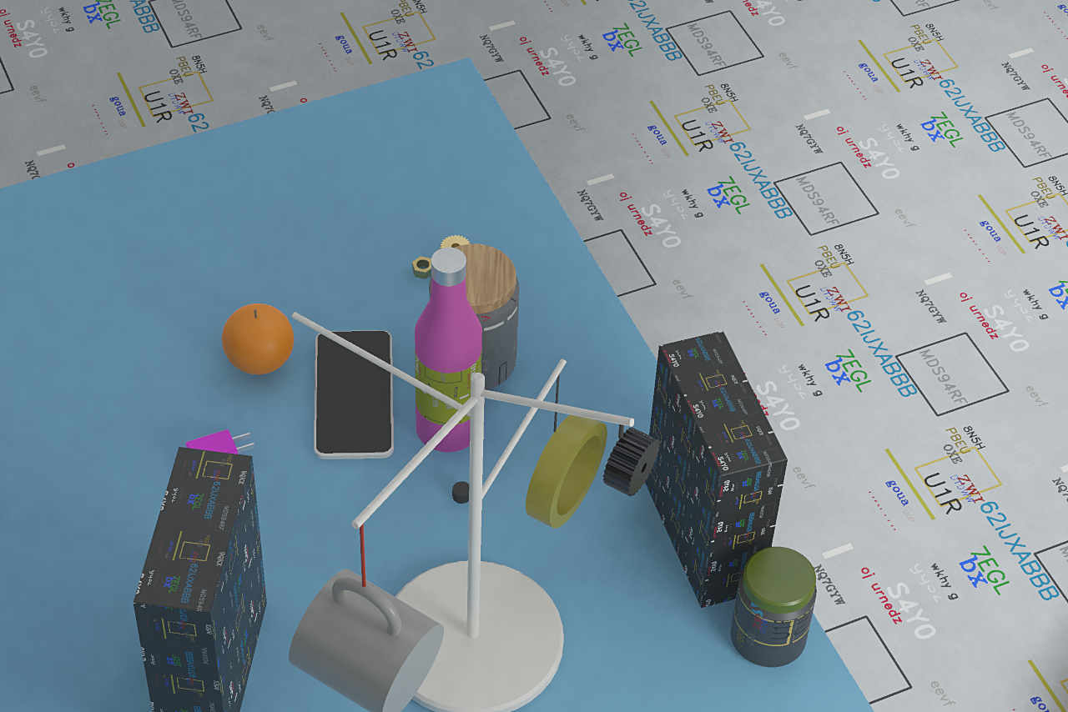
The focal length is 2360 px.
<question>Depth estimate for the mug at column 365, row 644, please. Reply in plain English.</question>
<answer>The depth is 176 cm.</answer>
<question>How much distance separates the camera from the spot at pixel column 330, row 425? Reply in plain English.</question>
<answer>Looks like 219 cm.</answer>
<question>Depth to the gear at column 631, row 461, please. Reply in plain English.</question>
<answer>172 cm or so.</answer>
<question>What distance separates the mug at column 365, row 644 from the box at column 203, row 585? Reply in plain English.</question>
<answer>Around 15 cm, point to point.</answer>
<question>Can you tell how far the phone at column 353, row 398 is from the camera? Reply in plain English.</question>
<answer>Estimated at 221 cm.</answer>
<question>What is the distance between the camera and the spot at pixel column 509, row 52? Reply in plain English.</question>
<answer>It's roughly 381 cm from the lens.</answer>
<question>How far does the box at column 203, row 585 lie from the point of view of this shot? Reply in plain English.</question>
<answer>Depth: 182 cm.</answer>
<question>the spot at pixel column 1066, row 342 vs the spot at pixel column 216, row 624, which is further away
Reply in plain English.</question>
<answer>The spot at pixel column 1066, row 342 is deeper.</answer>
